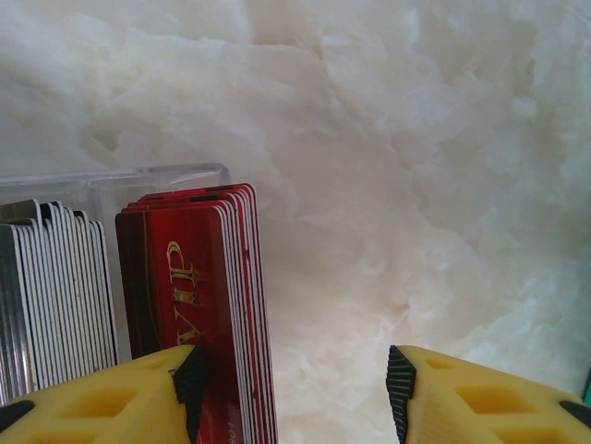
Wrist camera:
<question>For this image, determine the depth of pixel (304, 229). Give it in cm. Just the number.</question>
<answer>16.8</answer>
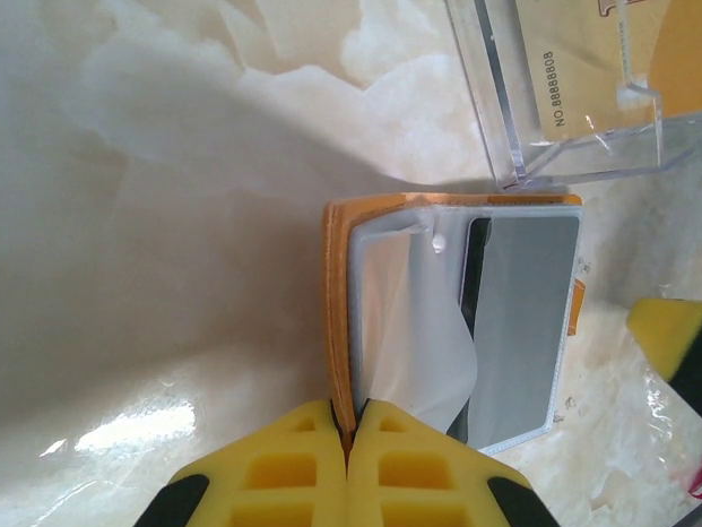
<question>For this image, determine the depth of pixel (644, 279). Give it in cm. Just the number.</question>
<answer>24.3</answer>
